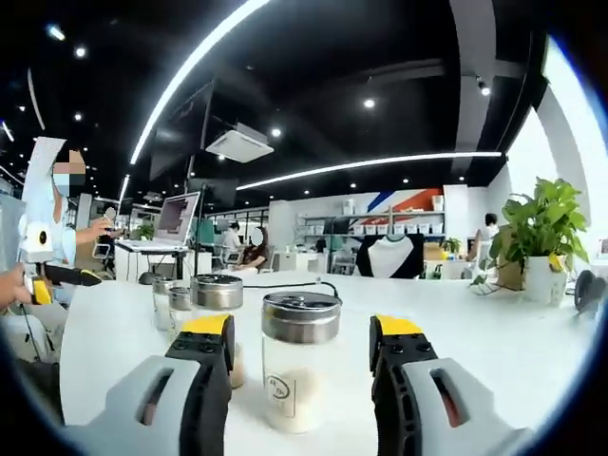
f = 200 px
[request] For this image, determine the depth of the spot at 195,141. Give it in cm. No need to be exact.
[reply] 65 cm
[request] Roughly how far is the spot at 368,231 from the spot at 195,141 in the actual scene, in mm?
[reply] 4918 mm
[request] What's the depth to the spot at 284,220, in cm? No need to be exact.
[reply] 585 cm
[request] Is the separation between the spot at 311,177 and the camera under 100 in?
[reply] No
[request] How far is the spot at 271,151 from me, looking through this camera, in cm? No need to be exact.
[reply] 330 cm
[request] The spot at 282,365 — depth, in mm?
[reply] 105 mm
